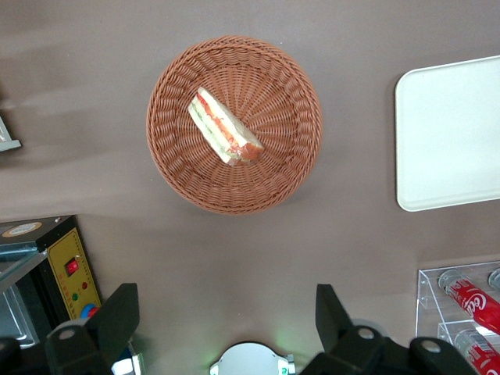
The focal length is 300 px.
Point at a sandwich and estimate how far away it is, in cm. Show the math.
Pixel: (237, 146)
Opposite edges: (208, 141), (235, 116)
Span in pixels = sqrt((235 - 208)^2 + (141 - 116)^2) = 37 px
True span ≈ 5.7 cm
Depth = focal length * true span / span in pixels = 300 * 5.7 / 37 = 46.2 cm
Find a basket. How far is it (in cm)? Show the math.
Pixel: (262, 86)
Opposite edges: (234, 36), (234, 214)
Span in pixels = 214 - 36 = 178 px
True span ≈ 29.2 cm
Depth = focal length * true span / span in pixels = 300 * 29.2 / 178 = 49.2 cm
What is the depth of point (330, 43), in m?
0.51
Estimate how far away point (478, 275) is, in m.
0.65
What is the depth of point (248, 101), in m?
0.52
